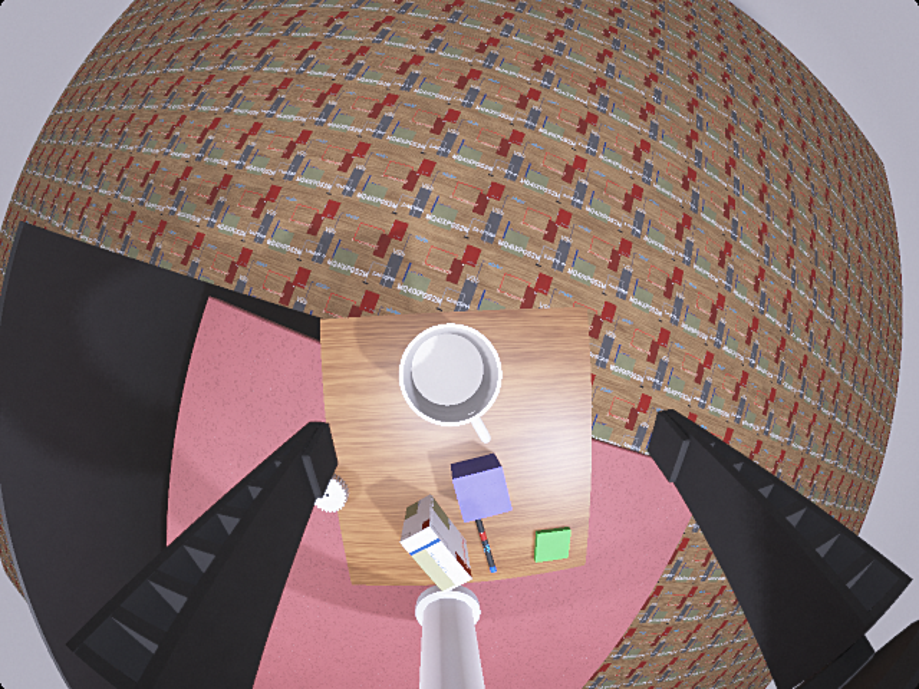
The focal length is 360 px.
remaining fingertip advance to the box located at (x=435, y=544) ... 15.2 centimeters.
fingertip-to-tile located at (x=552, y=544) displacement ... Right: 11.3 centimeters, down: 33.4 centimeters, forward: 21.4 centimeters.
gripper-frame up/down to the pen ... Down: 32.6 centimeters.
in-plane offset from the gripper axis to the gear ... Left: 16.5 centimeters, down: 24.8 centimeters.
gripper tip distance to the mug ... 32.0 centimeters.
gripper advance to level with the cube located at (x=480, y=487) ... 20.7 centimeters.
